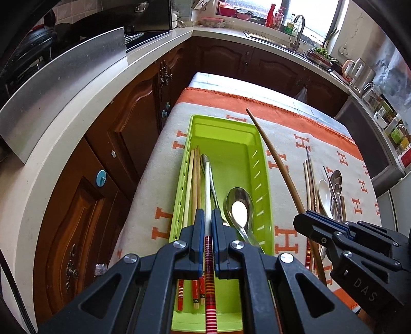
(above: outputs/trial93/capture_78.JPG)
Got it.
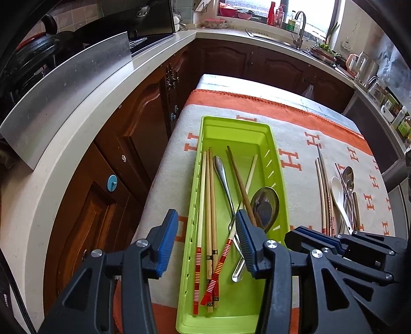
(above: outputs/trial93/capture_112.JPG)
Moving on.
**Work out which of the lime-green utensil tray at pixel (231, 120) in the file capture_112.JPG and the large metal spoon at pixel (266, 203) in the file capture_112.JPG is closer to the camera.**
Depth-wise, of the lime-green utensil tray at pixel (231, 120) in the file capture_112.JPG and the large metal spoon at pixel (266, 203) in the file capture_112.JPG, the nearer is the large metal spoon.

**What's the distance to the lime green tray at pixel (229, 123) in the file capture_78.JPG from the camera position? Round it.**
The lime green tray at pixel (229, 123) in the file capture_78.JPG sits 10 inches from the camera.

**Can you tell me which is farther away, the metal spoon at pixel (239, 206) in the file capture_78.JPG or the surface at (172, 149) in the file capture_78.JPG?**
Seen from the camera, of the metal spoon at pixel (239, 206) in the file capture_78.JPG and the surface at (172, 149) in the file capture_78.JPG the further one is the surface at (172, 149) in the file capture_78.JPG.

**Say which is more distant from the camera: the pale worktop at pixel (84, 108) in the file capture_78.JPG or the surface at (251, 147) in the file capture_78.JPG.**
Depth comparison of the pale worktop at pixel (84, 108) in the file capture_78.JPG and the surface at (251, 147) in the file capture_78.JPG: the farther is the surface at (251, 147) in the file capture_78.JPG.

